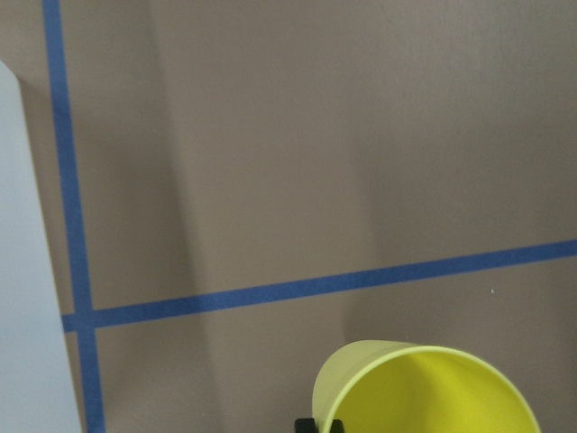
how far away is the spot at (439, 187) from the camera in this shot
A rough figure will do.
About 0.26 metres
Find out if the spot at (73, 195) is farther than 0.11 metres from the camera
Return a boolean.
True
How far is the spot at (415, 32) from where the picture was taken? A rough figure will do.
About 0.26 metres
At what distance from the camera does the spot at (569, 38) appear? A rough figure will do.
About 0.27 metres
